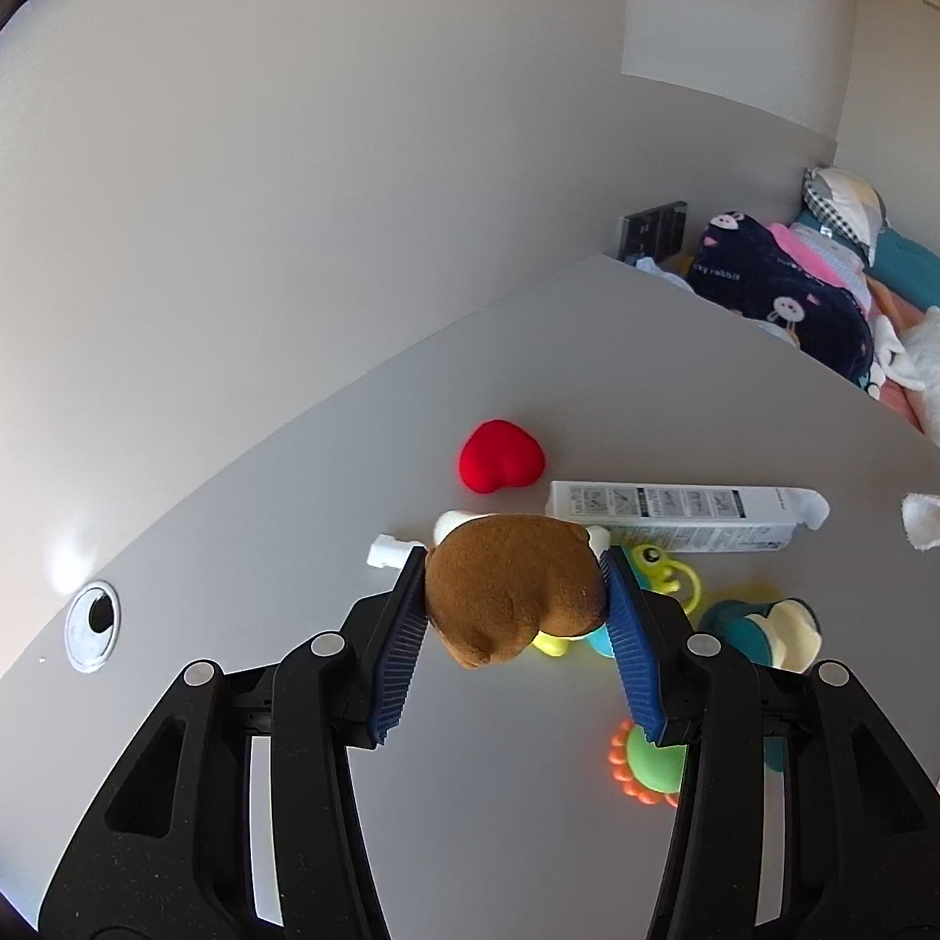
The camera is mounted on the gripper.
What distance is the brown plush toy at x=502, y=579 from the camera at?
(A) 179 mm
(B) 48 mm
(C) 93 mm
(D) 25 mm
(C) 93 mm
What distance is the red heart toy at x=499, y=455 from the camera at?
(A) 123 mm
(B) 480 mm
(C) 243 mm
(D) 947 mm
(C) 243 mm
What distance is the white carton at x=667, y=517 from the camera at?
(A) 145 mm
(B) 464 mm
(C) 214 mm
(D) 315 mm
(C) 214 mm
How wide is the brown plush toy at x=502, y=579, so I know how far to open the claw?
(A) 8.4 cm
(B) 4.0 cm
(B) 4.0 cm
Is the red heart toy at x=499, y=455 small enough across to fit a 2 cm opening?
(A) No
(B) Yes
(A) No
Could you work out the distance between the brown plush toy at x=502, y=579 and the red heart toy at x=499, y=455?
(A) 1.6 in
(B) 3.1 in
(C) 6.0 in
(C) 6.0 in
